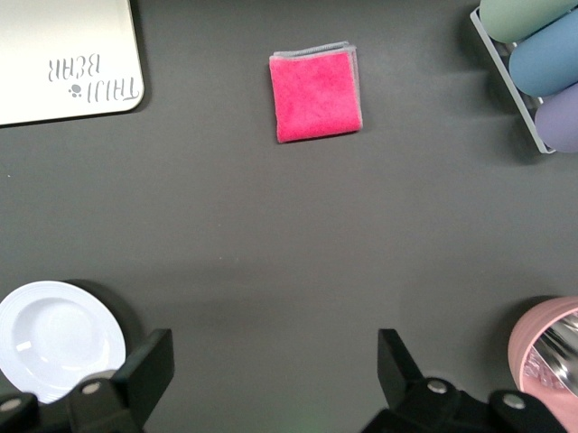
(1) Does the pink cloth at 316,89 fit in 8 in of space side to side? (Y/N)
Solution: Y
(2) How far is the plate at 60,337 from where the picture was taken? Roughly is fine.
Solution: 58 cm or so.
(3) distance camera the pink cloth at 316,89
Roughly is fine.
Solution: I'd say 48 cm.
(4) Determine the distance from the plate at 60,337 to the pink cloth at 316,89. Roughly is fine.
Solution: Straight line: 58 cm.
